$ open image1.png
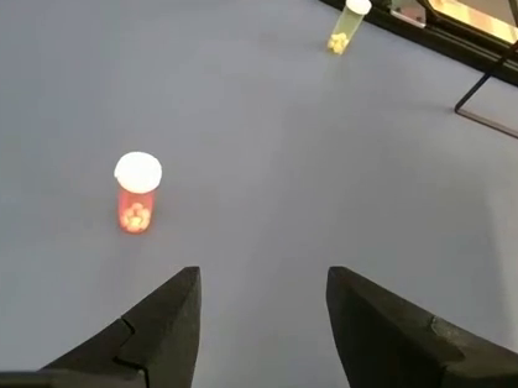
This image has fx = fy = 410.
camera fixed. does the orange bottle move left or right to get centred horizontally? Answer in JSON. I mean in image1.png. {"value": "right"}
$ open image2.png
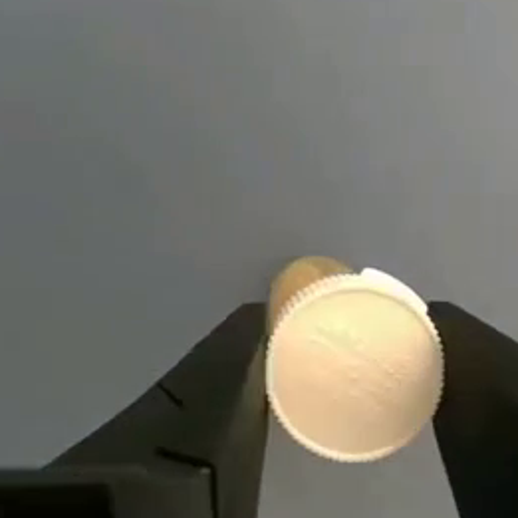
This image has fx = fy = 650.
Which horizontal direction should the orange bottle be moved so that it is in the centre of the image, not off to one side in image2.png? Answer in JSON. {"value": "left"}
